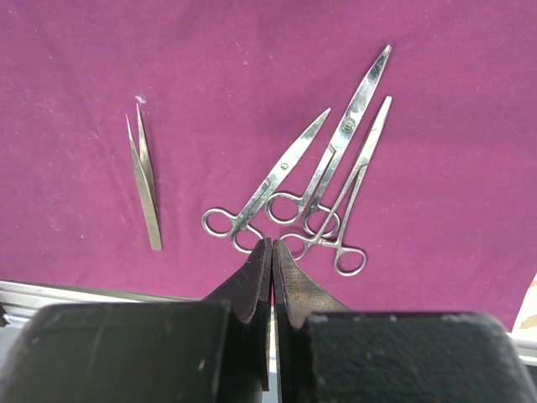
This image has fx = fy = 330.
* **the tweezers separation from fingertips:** 106 millimetres.
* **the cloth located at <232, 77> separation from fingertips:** 86 millimetres.
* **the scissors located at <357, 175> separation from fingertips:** 66 millimetres.
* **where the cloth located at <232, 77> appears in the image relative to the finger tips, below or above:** Above.
